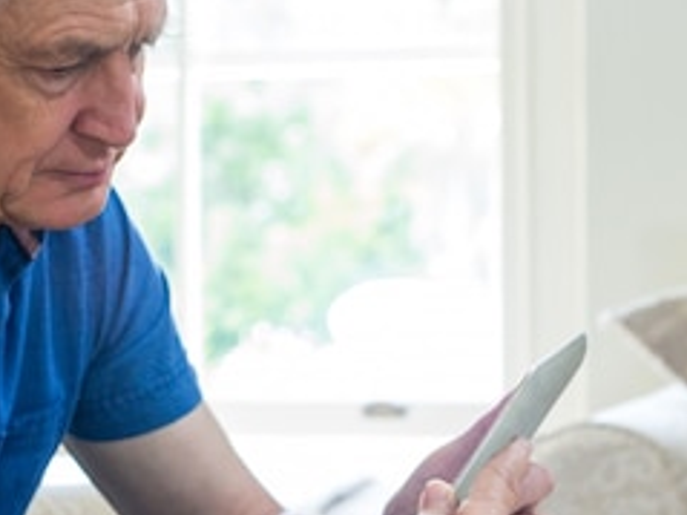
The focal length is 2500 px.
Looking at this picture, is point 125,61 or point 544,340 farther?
point 544,340

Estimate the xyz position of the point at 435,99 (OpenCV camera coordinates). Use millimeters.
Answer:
(140, -242, 3833)

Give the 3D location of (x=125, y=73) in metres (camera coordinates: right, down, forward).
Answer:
(-0.15, -0.13, 1.75)

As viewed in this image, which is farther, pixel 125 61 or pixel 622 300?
pixel 622 300

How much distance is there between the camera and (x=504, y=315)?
12.3 ft

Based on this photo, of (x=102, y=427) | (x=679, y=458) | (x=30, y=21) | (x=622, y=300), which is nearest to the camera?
(x=30, y=21)

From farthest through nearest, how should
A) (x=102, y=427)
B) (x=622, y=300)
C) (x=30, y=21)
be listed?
(x=622, y=300) → (x=102, y=427) → (x=30, y=21)

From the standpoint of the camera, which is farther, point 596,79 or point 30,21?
point 596,79

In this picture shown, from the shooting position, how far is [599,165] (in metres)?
3.56

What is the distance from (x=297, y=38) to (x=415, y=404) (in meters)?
0.59

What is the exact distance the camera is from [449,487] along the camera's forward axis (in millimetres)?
1516

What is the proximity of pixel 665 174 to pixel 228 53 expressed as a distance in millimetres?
742

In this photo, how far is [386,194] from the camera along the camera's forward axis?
385 centimetres

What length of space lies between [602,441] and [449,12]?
4.35 ft

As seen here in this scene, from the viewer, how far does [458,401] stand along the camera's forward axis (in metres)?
3.82

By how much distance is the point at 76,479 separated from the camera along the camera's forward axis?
2.45 meters

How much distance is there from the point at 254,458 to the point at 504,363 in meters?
0.41

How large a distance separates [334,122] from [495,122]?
25cm

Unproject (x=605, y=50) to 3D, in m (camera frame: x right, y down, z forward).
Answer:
(0.37, -0.29, 3.55)

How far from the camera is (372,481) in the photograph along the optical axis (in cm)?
240

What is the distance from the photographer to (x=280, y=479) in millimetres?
3626

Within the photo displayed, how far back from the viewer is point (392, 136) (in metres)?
3.84

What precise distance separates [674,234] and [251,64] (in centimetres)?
74
